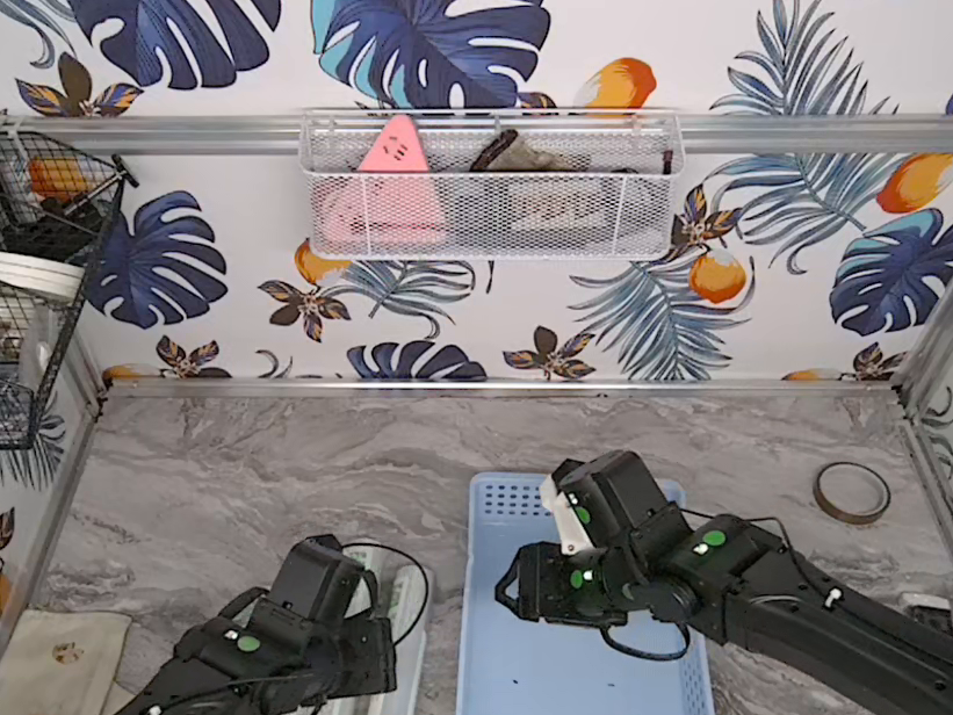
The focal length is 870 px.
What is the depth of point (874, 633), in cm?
52.2
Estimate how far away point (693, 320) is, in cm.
119.3
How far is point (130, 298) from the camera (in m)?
1.168
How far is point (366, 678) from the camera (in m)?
0.763
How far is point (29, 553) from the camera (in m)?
1.116
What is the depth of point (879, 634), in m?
0.521
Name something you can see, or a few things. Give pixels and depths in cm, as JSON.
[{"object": "brown tape ring", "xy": [837, 511], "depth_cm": 110.2}, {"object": "pink triangular item", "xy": [398, 145], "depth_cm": 90.0}, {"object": "white bowl in basket", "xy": [41, 273], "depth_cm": 81.6}, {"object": "beige work glove", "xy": [55, 667], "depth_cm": 96.6}, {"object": "brown brush in basket", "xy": [505, 152], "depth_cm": 92.3}]
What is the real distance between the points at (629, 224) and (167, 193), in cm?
55.0
